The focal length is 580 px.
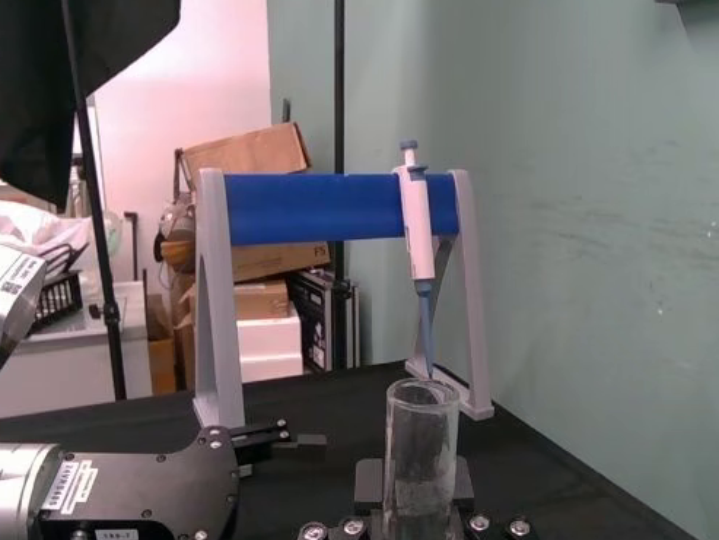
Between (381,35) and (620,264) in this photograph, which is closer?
(620,264)

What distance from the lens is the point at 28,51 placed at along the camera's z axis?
0.98m

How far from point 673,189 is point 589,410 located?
0.38 metres

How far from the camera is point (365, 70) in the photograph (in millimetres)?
1604

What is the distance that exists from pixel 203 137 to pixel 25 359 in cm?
162.5

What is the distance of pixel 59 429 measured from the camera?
618 millimetres

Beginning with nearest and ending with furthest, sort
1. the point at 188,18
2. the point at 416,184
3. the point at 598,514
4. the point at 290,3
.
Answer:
the point at 598,514 → the point at 416,184 → the point at 290,3 → the point at 188,18

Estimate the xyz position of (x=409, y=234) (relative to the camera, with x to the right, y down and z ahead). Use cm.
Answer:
(5.2, -3.7, 60.1)

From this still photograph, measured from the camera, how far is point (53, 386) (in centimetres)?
113.6

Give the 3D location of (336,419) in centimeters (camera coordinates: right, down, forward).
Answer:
(-2.6, 16.8, 64.6)

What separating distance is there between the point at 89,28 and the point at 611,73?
908 millimetres

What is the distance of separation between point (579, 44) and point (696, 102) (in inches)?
9.19

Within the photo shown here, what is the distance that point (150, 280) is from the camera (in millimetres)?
2542

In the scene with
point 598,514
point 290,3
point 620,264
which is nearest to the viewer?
point 598,514

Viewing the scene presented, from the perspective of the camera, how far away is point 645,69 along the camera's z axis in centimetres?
76.7

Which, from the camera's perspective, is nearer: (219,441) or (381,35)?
(219,441)

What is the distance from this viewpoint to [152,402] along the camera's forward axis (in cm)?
67.7

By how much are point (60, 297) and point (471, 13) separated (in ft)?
3.31

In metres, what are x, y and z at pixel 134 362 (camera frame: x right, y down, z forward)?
(-0.458, 0.190, 1.184)

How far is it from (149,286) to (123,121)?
70.4 cm

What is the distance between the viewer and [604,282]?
2.844 feet

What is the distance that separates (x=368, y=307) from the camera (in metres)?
1.73

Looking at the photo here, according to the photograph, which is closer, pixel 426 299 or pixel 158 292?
pixel 426 299
